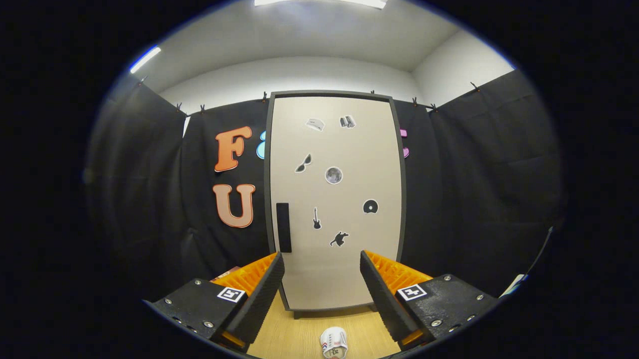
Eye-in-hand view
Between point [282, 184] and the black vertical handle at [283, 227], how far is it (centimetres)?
12.4
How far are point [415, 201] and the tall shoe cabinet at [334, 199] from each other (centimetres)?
87.2
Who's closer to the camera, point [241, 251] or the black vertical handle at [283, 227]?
black vertical handle at [283, 227]
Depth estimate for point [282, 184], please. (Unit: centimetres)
40.3
